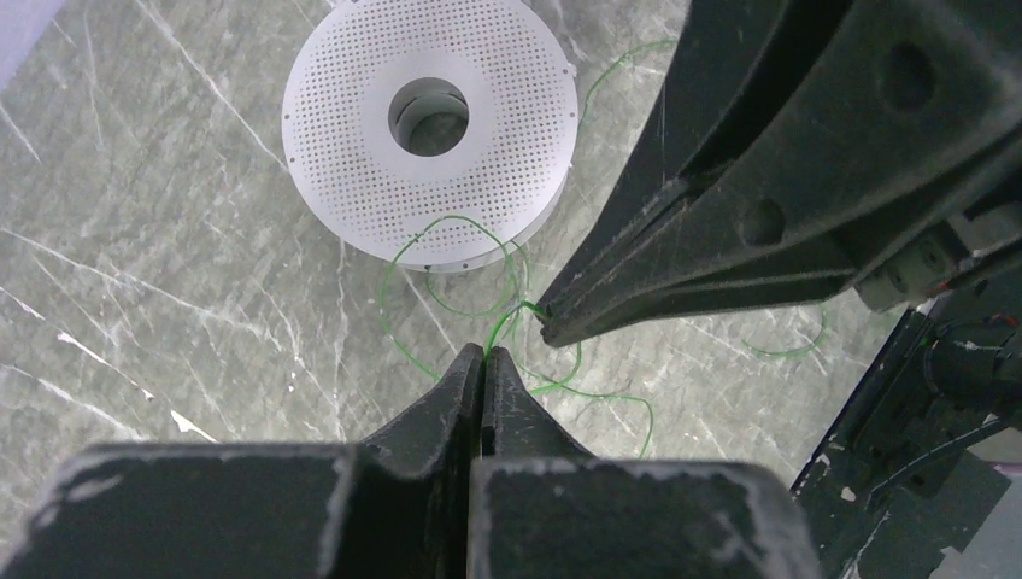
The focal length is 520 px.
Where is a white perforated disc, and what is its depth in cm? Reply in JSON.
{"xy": [362, 133], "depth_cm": 34.8}
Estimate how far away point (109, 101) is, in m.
0.42
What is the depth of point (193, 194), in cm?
41.8
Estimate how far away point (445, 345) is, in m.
0.41
